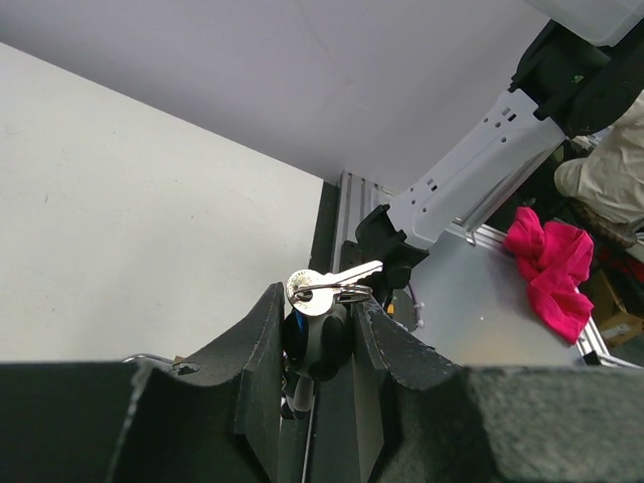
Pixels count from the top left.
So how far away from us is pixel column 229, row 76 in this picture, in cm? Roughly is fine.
I'd estimate 70 cm.
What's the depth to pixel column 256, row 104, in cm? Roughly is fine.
Approximately 73 cm.
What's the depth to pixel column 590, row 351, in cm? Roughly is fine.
I'd estimate 74 cm.
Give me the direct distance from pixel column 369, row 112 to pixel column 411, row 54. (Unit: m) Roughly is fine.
Straight line: 0.12 m.
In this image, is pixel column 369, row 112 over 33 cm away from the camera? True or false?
True
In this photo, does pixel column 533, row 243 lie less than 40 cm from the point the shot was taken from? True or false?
False
